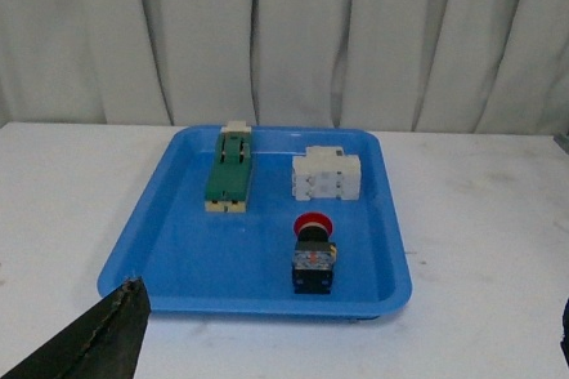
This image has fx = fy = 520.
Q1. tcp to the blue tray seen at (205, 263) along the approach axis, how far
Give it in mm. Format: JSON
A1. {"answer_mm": 305}

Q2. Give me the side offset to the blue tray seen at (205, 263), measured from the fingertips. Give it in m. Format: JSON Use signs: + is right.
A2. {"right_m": -0.099}

